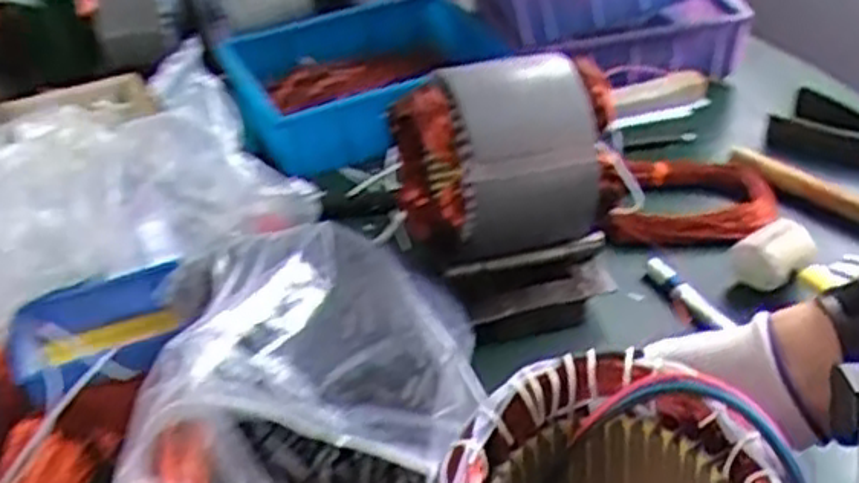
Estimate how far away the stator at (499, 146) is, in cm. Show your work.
Opposite edges: (387, 116), (612, 116)
Actual size ≈ 19.4 cm
Size in the image = 612 − 387 = 225 px
Focal length ≈ 920 px
Depth = focal length × actual size / size in the image = 920 × 19.4 / 225 = 79.3 cm
